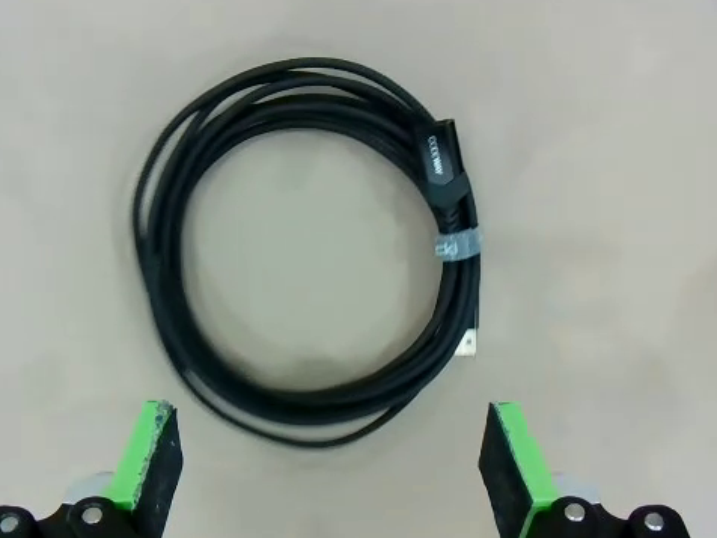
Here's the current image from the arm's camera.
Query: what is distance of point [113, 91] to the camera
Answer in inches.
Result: The depth of point [113, 91] is 8.1 inches.
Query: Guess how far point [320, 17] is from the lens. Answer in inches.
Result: From where the picture was taken, point [320, 17] is about 8.3 inches away.
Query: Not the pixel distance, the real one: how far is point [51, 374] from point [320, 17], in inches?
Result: distance from point [51, 374] to point [320, 17] is roughly 7.9 inches
